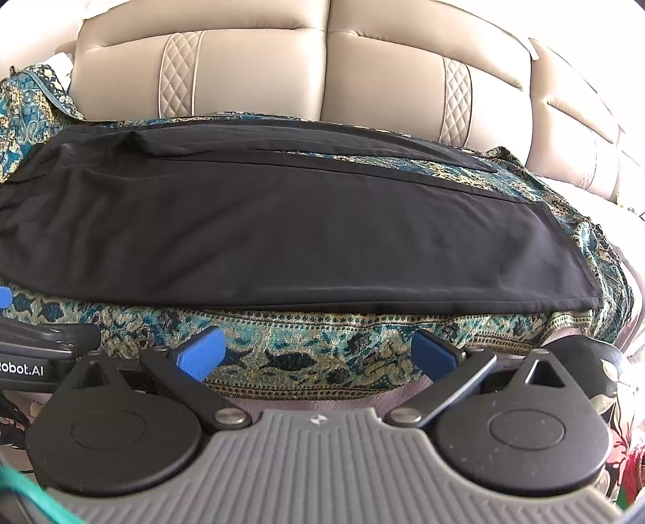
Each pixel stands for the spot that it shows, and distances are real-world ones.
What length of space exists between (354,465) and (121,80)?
2.661ft

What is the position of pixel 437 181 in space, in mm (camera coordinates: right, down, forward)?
(163, -104, 383)

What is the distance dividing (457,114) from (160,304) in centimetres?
76.4

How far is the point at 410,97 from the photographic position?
633 millimetres

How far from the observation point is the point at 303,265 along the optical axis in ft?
0.81

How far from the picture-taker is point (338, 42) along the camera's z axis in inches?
23.44

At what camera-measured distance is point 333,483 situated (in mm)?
39

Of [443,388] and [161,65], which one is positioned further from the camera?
[161,65]

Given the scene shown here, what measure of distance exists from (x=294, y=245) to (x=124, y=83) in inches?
25.60

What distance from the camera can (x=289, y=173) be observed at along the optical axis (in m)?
0.34

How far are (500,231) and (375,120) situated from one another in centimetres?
45.5

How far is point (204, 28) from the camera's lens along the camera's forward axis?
0.53 metres

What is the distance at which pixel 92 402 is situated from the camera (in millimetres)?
50

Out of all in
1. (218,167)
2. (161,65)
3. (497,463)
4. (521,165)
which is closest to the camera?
(497,463)

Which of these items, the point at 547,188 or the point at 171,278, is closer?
the point at 171,278

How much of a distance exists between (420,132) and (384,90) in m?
0.14

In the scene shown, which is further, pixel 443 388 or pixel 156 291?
pixel 156 291

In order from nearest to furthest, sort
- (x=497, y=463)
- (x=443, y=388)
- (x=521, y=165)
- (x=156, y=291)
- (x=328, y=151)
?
1. (x=497, y=463)
2. (x=443, y=388)
3. (x=156, y=291)
4. (x=328, y=151)
5. (x=521, y=165)

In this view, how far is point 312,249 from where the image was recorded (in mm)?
259

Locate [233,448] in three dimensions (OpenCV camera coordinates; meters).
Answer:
(-0.016, 0.036, 0.046)

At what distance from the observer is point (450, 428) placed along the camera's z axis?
0.05 meters

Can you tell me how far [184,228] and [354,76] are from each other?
57.4cm

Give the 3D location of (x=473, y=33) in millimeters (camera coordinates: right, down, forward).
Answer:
(434, -628, 584)
